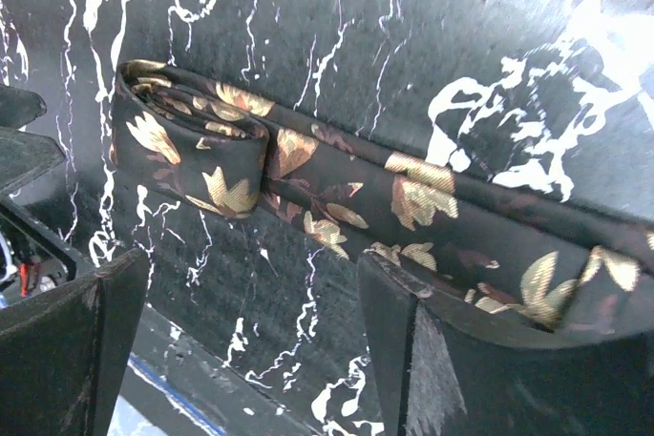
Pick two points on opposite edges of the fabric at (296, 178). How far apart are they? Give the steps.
Real size ≈ 21.3 cm
Edge pixels: (112, 117), (632, 289)
Apparent size = √((632 - 112)² + (289 - 117)²) = 548 px
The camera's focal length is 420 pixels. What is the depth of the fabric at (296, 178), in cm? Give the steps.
Distance from the camera = focal length × real size / apparent size = 420 × 21.3 / 548 = 16.3 cm
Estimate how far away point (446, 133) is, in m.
0.164
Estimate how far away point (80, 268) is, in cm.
35.1
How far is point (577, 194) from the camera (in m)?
0.146
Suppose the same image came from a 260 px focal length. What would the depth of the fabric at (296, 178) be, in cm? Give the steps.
Distance from the camera = focal length × real size / apparent size = 260 × 21.3 / 548 = 10.1 cm
